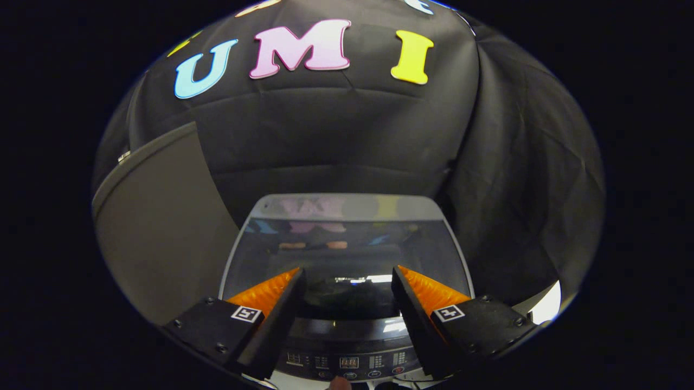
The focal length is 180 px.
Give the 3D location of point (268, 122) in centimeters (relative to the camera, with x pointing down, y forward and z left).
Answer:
(-32.3, 51.5, 28.9)

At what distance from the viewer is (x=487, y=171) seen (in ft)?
1.82

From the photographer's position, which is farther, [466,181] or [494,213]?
[466,181]

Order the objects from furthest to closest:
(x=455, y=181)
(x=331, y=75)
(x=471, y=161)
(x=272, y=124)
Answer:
(x=455, y=181)
(x=471, y=161)
(x=272, y=124)
(x=331, y=75)

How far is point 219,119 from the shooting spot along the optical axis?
46.3 centimetres

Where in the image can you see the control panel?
(347, 360)

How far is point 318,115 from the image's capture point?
533 millimetres

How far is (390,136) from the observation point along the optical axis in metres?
0.61

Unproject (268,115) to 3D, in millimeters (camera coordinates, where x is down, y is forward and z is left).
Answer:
(-349, 500, 287)

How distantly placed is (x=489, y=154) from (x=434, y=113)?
295 mm

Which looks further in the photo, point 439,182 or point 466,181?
point 439,182

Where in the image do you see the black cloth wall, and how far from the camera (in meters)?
(336, 135), 0.585 meters

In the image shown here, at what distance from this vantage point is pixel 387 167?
688mm

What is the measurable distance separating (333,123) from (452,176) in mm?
591

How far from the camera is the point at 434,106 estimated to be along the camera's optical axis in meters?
0.54

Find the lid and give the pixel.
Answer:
(347, 238)

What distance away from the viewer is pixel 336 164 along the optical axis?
65.5 centimetres

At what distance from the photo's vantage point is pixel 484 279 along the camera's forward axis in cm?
54.5

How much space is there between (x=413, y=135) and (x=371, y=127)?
0.574 ft

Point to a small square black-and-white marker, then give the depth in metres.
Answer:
[246,313], 0.062 metres

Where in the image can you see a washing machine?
(347, 325)

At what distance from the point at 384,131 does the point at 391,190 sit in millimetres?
293

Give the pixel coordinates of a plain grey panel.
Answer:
(157, 238)
